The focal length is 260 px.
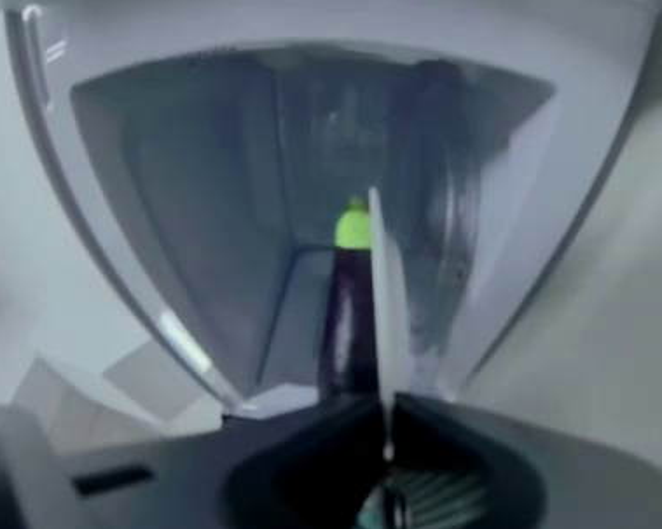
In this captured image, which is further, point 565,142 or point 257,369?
point 257,369

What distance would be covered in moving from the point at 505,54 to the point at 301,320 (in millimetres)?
328

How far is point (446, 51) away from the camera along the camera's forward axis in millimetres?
57

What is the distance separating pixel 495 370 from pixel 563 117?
0.542 ft

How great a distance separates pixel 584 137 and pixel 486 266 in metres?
0.074

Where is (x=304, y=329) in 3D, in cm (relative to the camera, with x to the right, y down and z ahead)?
(-3.4, 8.1, 33.1)

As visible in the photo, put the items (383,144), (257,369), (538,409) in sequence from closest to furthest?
(538,409), (257,369), (383,144)

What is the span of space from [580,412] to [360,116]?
35.8 centimetres

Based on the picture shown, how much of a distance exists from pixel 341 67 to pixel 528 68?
0.286 meters

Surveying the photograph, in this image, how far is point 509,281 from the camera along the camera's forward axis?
11.1 centimetres

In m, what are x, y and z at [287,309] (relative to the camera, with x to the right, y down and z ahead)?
(-0.058, 0.059, 0.345)

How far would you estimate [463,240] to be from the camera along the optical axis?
0.447ft

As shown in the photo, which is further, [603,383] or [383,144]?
[383,144]

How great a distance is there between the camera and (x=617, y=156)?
0.204ft

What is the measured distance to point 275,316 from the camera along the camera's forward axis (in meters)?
0.330

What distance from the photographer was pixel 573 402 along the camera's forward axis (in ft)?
0.267

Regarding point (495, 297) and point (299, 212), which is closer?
point (495, 297)

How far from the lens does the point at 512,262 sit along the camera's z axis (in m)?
0.104

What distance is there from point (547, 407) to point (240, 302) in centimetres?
26.8

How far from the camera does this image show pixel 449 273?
0.497 feet

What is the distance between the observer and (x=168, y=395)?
0.851 meters

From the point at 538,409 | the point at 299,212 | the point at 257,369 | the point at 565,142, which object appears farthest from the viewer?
the point at 299,212

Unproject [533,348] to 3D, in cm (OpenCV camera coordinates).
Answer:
(11.3, 4.9, 11.7)
